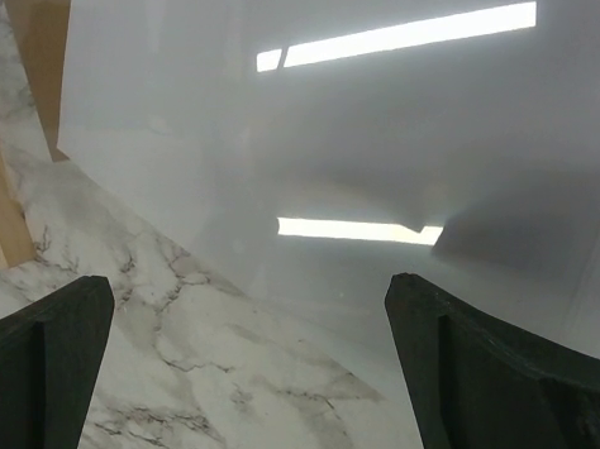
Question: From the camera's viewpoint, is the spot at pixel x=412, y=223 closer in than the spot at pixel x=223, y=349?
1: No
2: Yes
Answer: 2

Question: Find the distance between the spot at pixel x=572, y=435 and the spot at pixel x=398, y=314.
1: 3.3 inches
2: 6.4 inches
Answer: 1

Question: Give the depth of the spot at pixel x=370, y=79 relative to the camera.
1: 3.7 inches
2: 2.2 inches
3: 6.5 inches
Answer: 3

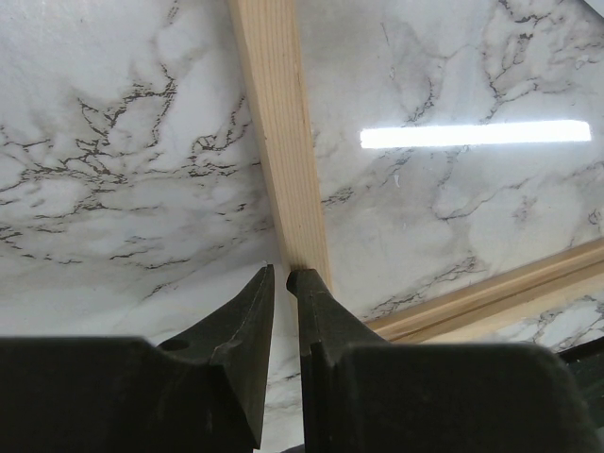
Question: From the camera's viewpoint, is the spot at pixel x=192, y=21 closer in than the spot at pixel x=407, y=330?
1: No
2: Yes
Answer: 2

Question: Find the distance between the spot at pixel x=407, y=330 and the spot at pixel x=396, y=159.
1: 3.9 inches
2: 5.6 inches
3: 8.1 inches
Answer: 1

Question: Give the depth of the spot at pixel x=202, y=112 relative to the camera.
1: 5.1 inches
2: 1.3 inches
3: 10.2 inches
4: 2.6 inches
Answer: 1

